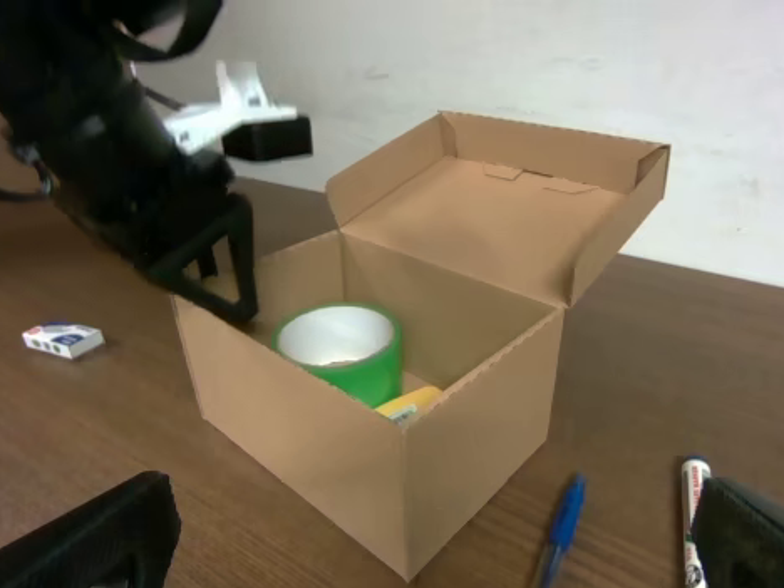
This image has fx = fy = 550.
Query: Should the box at pixel (493, 208) go down or up in the frame in order to reach the green tape roll?
(a) down
(b) up
Result: a
Query: Against the green tape roll, is the box at pixel (493, 208) positioned right or left in this shot?
(a) left
(b) right
Result: b
Query: Can you confirm whether the box at pixel (493, 208) is wider than 13cm?
(a) No
(b) Yes
Result: b
